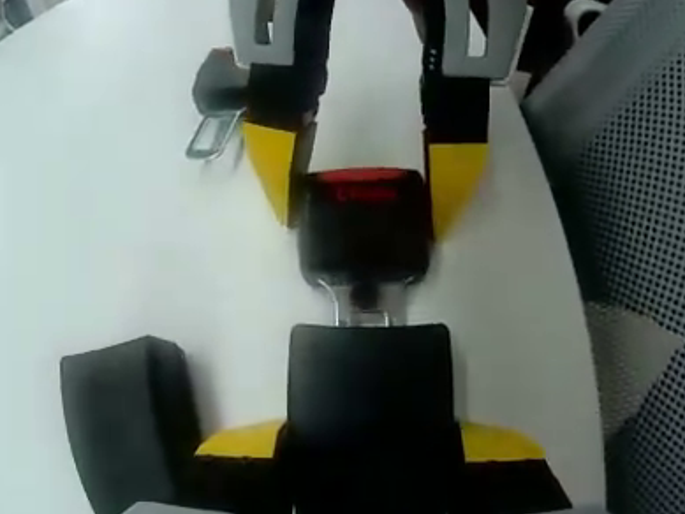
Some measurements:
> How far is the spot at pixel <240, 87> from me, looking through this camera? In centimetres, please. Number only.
18.4
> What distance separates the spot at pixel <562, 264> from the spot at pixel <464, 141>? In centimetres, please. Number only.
8.0
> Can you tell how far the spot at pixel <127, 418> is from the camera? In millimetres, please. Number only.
103
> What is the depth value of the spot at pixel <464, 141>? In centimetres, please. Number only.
11.8
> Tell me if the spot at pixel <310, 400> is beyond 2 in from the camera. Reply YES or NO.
YES
